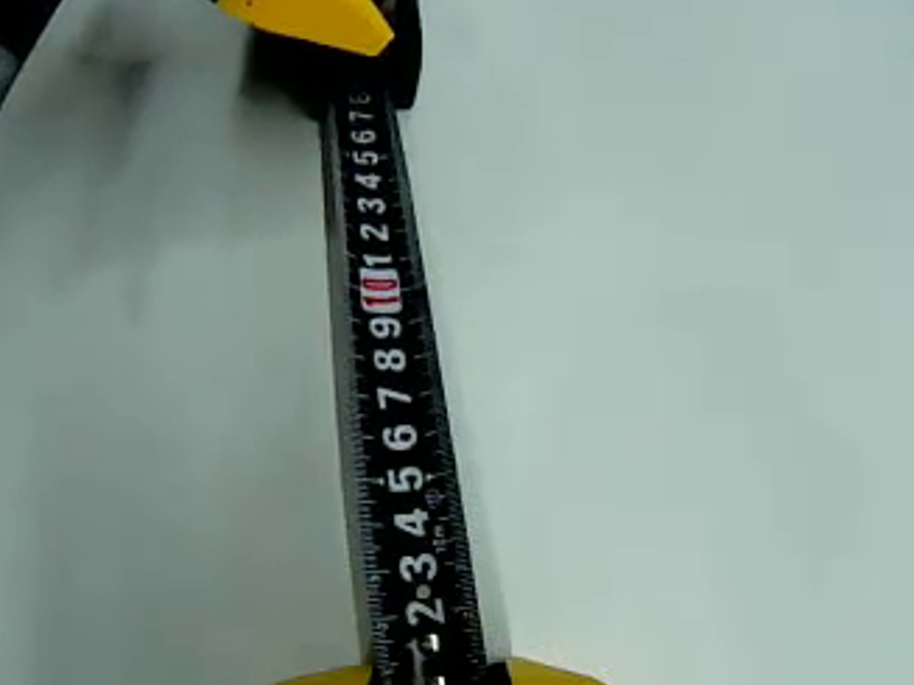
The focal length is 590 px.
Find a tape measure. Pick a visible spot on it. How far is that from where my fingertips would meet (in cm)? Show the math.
Where the fingertips would meet: at (459, 640), depth ≈ 12.5 cm
Tape measure: at (412, 546), depth ≈ 11.5 cm
Ahead = object depth − fingertip depth = 11.5 − 12.5 = -1.0 cm
Right of the fingertips ≈ -1.0 cm
Down from the fingertips ≈ -2.6 cm
Distance = √(ahead² + right² + down²) = √((-1.0)² + (-1.0)² + (-2.6)²) = 3.0 cm
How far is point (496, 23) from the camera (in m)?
0.203
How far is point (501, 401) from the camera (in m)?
0.147
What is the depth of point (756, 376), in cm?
14.9
